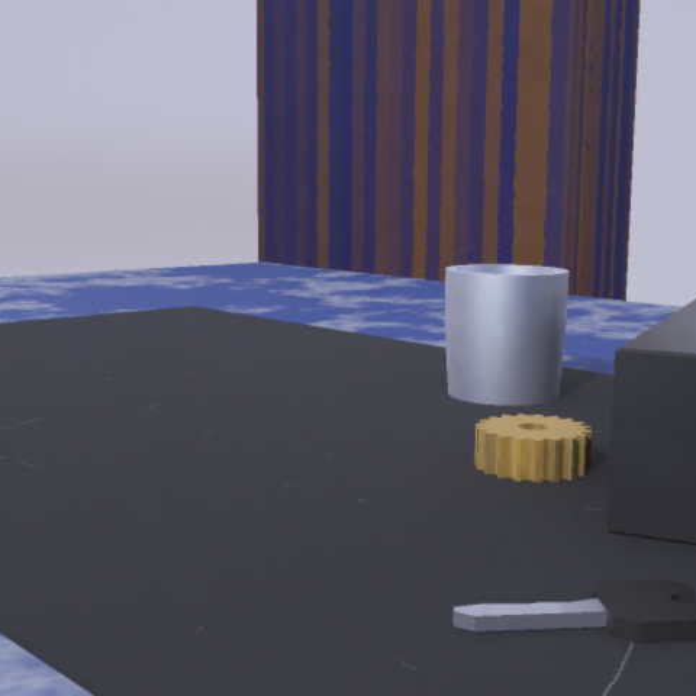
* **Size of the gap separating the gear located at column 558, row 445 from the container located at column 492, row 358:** 0.060 metres
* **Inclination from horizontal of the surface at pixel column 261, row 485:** 0°
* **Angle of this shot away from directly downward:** 81°
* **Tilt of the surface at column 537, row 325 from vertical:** 2°
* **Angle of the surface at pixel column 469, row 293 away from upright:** 1°
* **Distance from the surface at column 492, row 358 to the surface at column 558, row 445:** 0.091 metres
